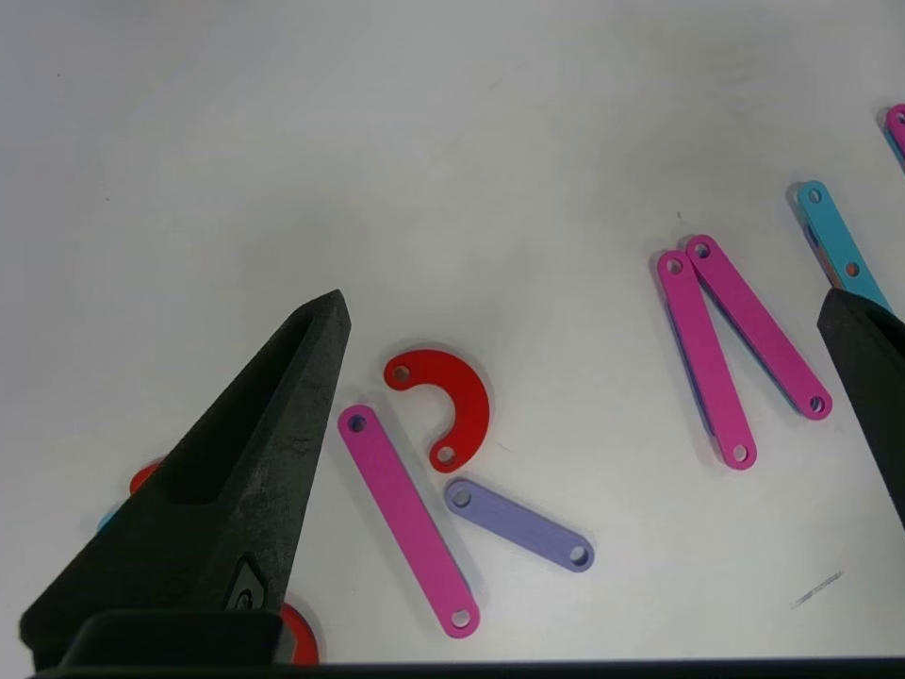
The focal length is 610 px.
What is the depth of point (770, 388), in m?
0.360
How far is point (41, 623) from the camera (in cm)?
6.2
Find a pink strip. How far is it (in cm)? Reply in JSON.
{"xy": [386, 477], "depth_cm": 31.1}
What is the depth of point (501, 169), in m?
0.354
